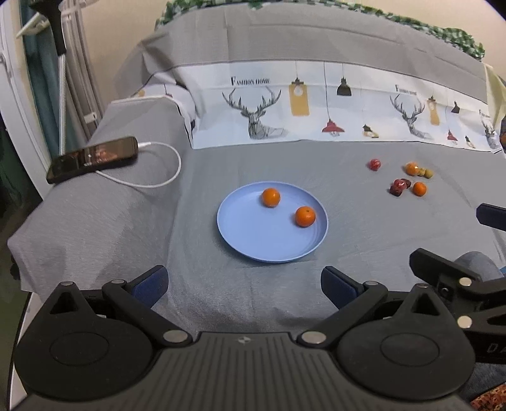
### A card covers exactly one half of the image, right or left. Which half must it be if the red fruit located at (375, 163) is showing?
left

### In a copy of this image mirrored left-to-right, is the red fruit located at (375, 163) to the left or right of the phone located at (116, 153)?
left

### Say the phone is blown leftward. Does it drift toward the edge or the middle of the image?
the edge

